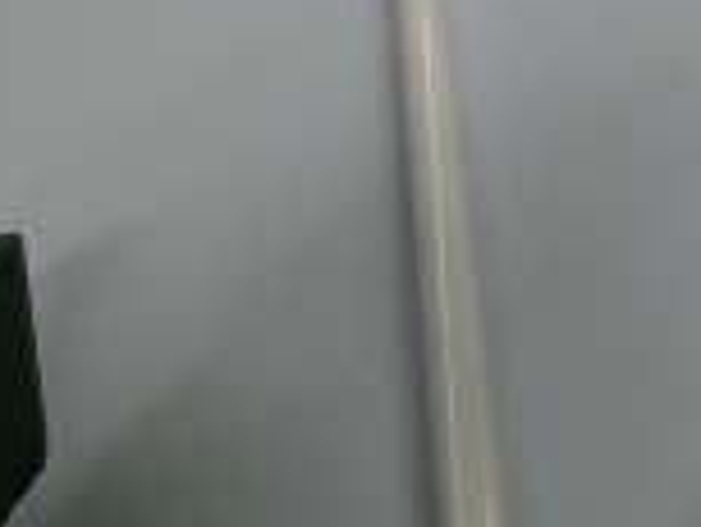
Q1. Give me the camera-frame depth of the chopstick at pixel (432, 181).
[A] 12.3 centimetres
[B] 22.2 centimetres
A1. [A] 12.3 centimetres

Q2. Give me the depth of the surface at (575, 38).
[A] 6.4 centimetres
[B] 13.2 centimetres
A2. [B] 13.2 centimetres

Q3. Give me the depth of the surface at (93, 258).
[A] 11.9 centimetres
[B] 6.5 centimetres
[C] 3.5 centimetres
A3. [A] 11.9 centimetres

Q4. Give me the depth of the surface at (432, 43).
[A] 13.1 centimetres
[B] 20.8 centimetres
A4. [A] 13.1 centimetres

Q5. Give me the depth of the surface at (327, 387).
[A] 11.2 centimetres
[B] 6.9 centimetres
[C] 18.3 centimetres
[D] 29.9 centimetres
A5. [A] 11.2 centimetres

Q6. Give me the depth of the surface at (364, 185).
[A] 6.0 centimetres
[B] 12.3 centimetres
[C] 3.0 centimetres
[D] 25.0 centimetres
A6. [B] 12.3 centimetres

